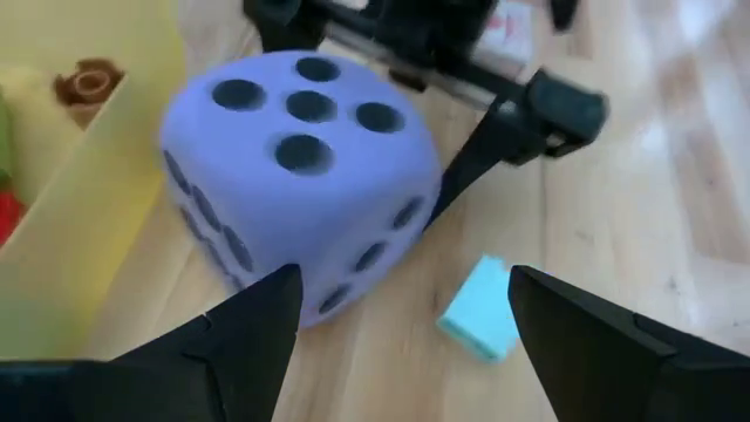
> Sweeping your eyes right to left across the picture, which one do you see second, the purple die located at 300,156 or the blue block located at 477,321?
the purple die
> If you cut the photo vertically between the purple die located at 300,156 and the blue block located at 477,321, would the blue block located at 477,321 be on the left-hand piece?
no
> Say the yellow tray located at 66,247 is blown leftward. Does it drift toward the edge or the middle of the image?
the edge
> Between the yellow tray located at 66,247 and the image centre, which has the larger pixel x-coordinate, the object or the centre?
the centre
